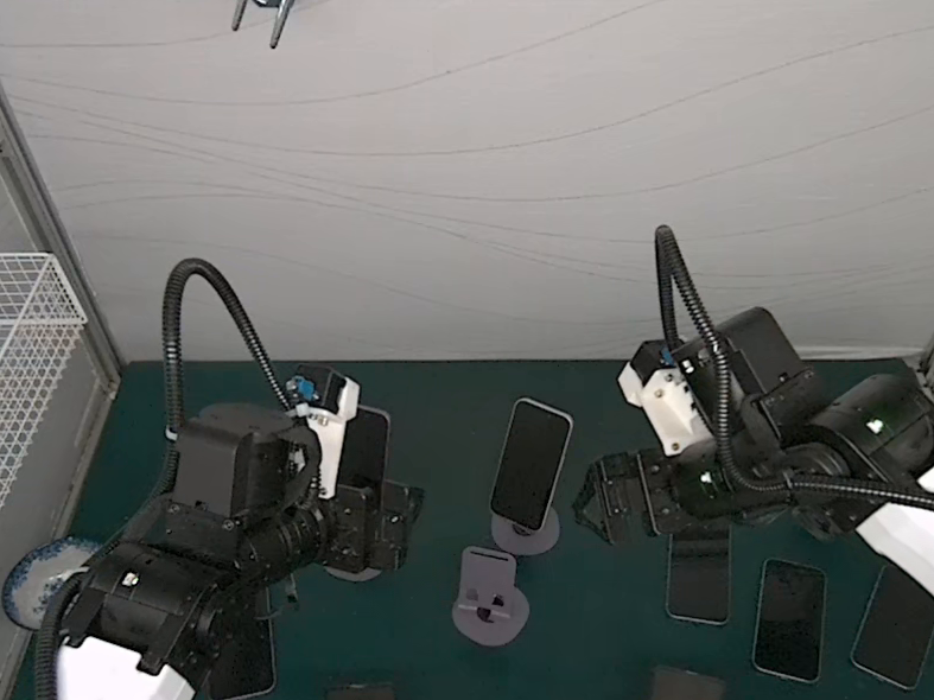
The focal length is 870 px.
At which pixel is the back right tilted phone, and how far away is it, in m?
(787, 638), 0.956 m
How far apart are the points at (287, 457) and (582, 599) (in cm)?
53.4
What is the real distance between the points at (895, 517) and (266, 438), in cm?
36.2
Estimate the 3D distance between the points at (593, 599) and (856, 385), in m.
0.531
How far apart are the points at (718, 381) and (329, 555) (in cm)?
30.2
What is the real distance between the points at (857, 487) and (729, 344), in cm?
11.6
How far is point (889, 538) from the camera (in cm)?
48.3
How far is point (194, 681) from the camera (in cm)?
49.1
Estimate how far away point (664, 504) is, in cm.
63.2
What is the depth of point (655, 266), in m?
0.576
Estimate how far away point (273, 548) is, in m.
0.567
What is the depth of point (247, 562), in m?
0.530
